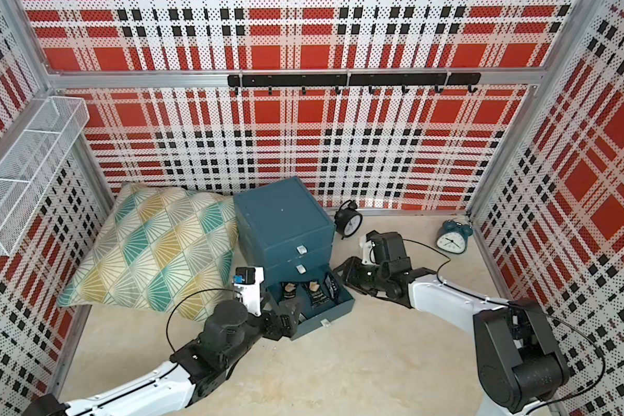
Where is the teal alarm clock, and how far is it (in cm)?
(453, 236), 109.8 cm
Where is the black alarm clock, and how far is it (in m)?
(348, 220), 1.124 m
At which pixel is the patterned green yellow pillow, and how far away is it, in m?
(167, 250), 0.943 m
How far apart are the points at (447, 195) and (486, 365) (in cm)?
83.4
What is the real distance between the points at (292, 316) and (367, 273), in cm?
20.9
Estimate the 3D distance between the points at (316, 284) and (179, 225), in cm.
39.6
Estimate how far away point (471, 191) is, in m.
1.223
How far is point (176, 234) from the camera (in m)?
0.964
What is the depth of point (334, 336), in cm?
95.7
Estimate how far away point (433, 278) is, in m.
0.682
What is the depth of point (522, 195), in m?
1.043
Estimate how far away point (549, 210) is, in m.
0.943
